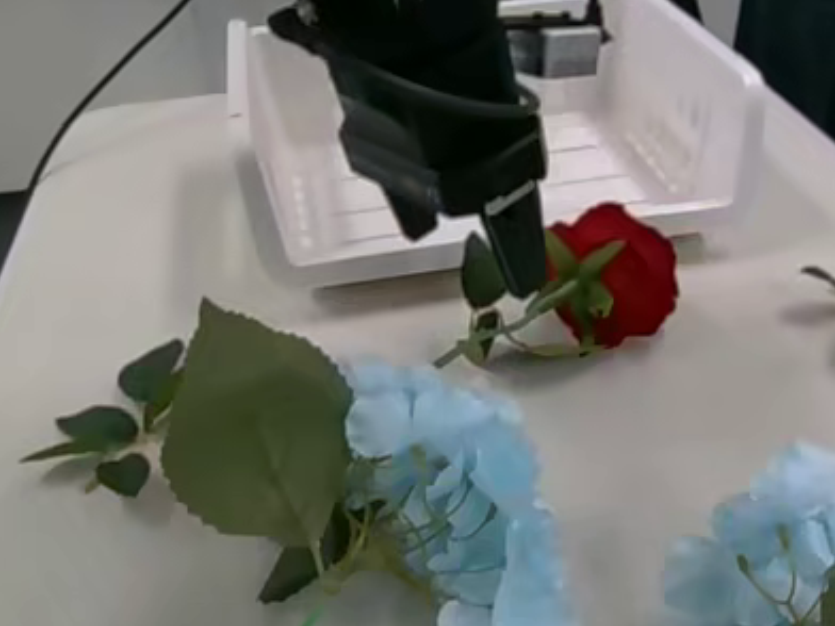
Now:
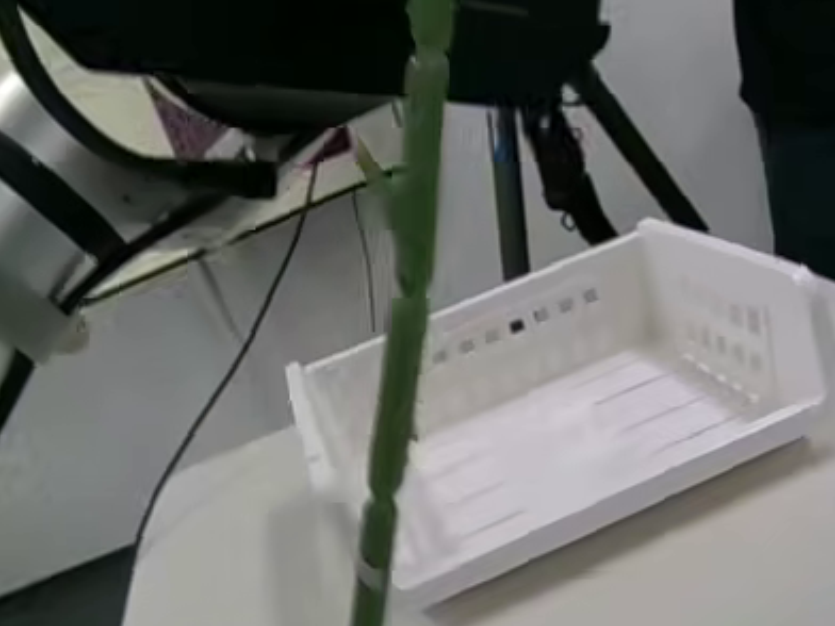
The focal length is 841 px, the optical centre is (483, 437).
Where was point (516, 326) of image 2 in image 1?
hidden
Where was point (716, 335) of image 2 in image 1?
[660, 120]
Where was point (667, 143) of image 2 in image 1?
out of view
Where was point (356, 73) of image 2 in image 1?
out of view
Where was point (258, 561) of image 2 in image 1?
[163, 212]
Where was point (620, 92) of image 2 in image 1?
out of view
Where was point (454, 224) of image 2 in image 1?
out of view
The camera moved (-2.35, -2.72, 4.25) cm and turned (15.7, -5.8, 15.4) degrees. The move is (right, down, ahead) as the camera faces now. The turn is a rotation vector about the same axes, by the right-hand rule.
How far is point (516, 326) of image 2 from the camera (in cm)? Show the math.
In image 1: hidden, so can't triangulate
Depth ≈ 77.3 cm
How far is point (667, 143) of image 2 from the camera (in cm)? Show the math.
In image 1: out of view, so can't triangulate
Depth ≈ 219.0 cm
